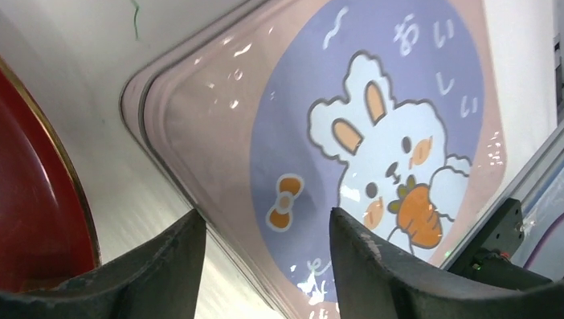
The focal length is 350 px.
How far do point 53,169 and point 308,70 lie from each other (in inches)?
4.25

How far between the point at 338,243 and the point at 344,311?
0.076 ft

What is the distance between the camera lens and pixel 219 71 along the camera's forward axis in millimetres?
117

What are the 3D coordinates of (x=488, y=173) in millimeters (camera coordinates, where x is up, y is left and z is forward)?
(-10, -135, 229)

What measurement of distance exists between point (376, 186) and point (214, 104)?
9.4 centimetres

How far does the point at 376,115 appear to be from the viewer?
6.39 inches

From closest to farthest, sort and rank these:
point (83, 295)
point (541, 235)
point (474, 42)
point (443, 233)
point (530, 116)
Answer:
point (83, 295)
point (474, 42)
point (443, 233)
point (530, 116)
point (541, 235)

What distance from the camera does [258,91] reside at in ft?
0.417

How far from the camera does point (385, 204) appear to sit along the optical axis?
18.0cm

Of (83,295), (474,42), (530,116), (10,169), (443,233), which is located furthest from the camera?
(530,116)

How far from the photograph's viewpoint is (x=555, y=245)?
493 millimetres

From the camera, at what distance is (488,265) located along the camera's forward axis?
0.342 m

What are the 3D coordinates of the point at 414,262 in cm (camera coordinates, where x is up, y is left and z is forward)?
(-2.7, -3.4, 8.9)

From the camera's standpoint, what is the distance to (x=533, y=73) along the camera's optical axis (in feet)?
1.198

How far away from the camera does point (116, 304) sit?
60 millimetres

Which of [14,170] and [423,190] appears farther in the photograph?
[423,190]

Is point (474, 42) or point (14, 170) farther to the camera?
point (474, 42)

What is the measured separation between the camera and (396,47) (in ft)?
0.519

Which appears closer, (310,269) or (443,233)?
(310,269)

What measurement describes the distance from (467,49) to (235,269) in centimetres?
17.8

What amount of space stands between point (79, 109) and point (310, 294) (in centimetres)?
13.4

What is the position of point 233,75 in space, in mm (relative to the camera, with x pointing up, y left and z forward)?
(29, 17, 120)

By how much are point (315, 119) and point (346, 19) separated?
41mm
